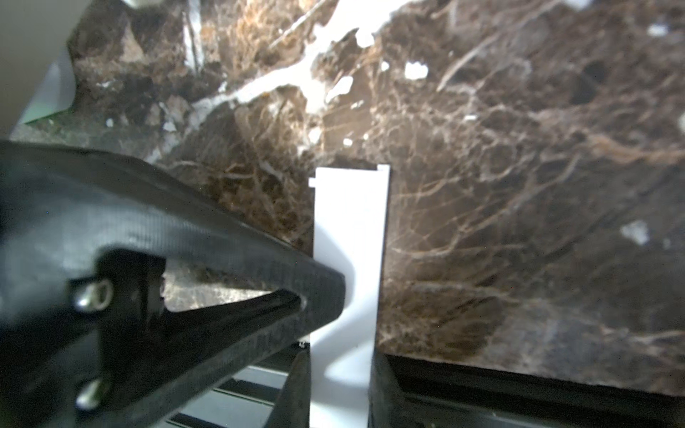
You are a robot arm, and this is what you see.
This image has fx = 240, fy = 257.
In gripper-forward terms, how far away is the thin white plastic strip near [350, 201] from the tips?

0.014 m

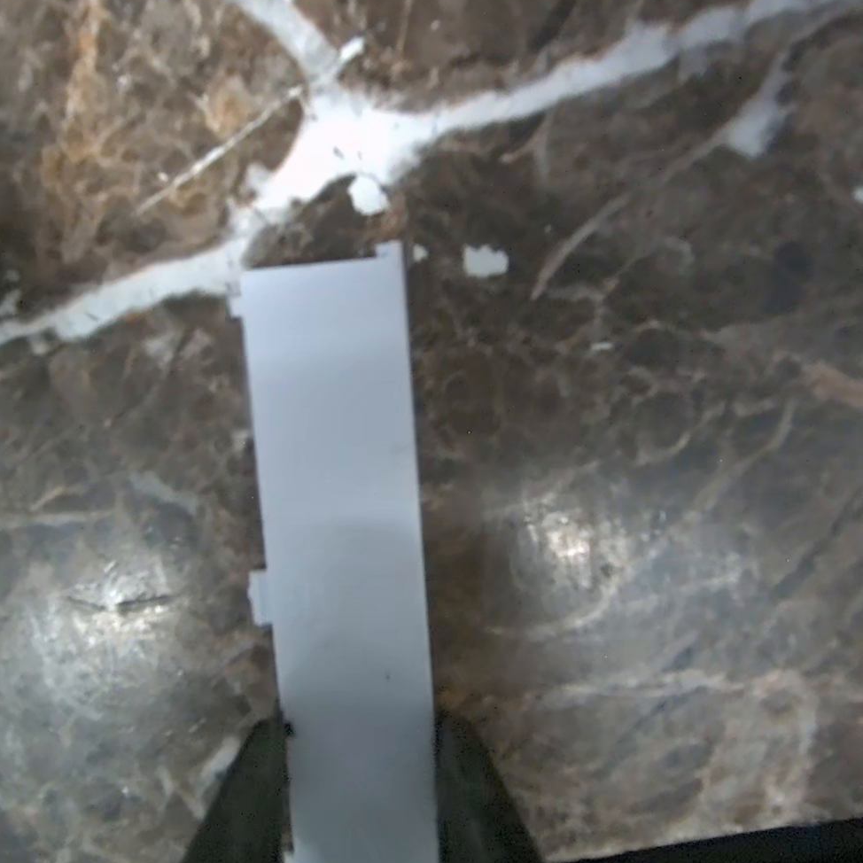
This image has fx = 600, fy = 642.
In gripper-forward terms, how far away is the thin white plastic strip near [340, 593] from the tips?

0.009 m

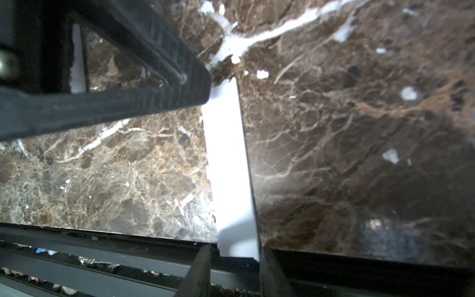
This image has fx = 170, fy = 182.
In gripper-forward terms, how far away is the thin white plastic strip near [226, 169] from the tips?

0.025 m

